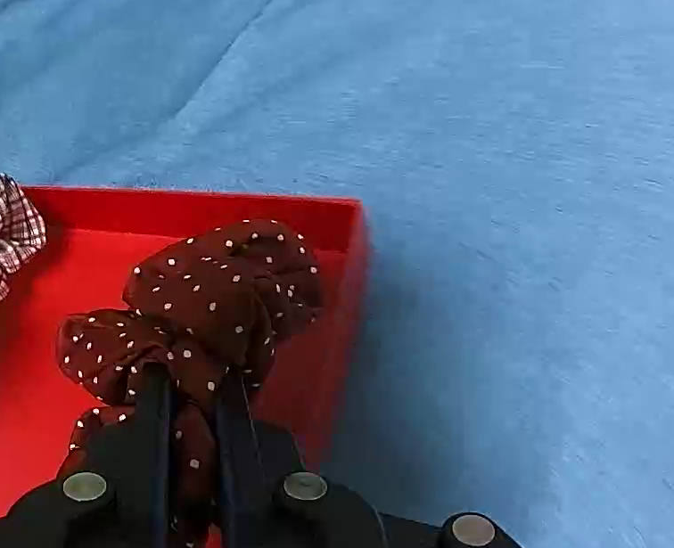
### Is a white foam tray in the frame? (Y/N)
N

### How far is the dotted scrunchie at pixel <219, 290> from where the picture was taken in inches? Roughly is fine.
approx. 5 in

